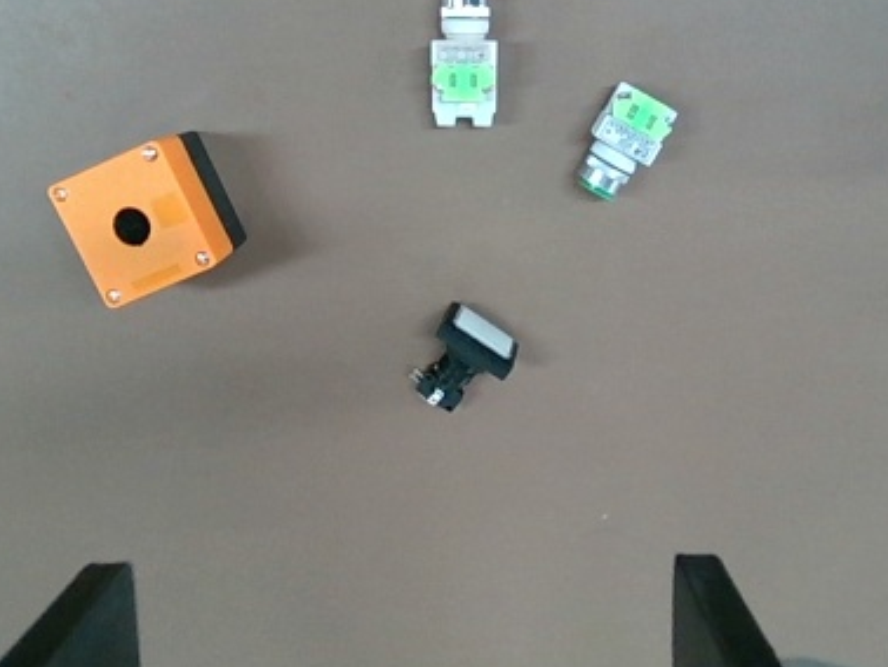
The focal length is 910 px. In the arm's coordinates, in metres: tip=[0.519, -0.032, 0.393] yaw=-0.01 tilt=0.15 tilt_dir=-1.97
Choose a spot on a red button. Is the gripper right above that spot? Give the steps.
Red button: pixel (463, 59)
Where the gripper would land: (488, 187)
Error right in the picture ≈ -0.012 m
Error up in the picture ≈ 0.077 m
Picture right, in the arm's axes = (cos(yaw), sin(yaw)) = (cos(-0.01), sin(-0.01)) = (1.000, -0.010)
Picture up, in the arm's axes = (-sin(yaw), cos(yaw)) = (0.010, 1.000)
Move = error right × picture right + error up × picture up = -0.012 × (1.000, -0.010) + 0.077 × (0.010, 1.000) = (-0.011, 0.077) m
Goal = tip + move = (0.519, -0.032) + (-0.011, 0.077) = (0.508, 0.045) m
Distance to move = √((-0.011)² + 0.077²) = 0.078 m
Lined up (within 0.02 m)? 0.078 ≥ 0.02, so no
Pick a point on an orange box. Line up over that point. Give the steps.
Orange box: pixel (144, 221)
Where the gripper would land: (488, 187)
Error right in the picture ≈ -0.193 m
Error up in the picture ≈ -0.008 m
Picture right, in the arm's axes = (cos(yaw), sin(yaw)) = (cos(-0.01), sin(-0.01)) = (1.000, -0.010)
Picture up, in the arm's axes = (-sin(yaw), cos(yaw)) = (0.010, 1.000)
Move = error right × picture right + error up × picture up = -0.193 × (1.000, -0.010) + (-0.008) × (0.010, 1.000) = (-0.193, -0.006) m
Goal = tip + move = (0.519, -0.032) + (-0.193, -0.006) = (0.326, -0.038) m
Distance to move = √((-0.193)² + (-0.006)²) = 0.193 m
Lined up before moving (within 0.02 m)? 0.193 ≥ 0.02, so no
